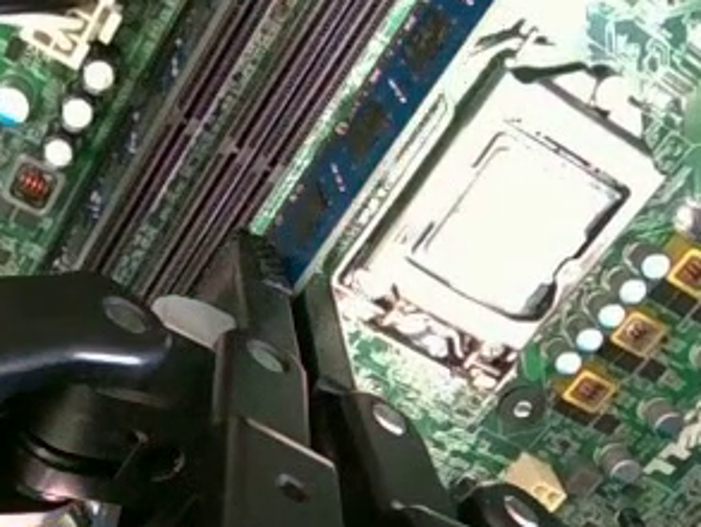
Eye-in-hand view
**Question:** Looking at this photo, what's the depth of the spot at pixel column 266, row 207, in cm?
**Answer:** 20.8 cm from the camera.

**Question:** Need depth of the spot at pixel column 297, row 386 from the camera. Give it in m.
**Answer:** It's about 0.125 m away.

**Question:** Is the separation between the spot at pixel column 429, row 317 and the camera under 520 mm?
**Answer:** yes

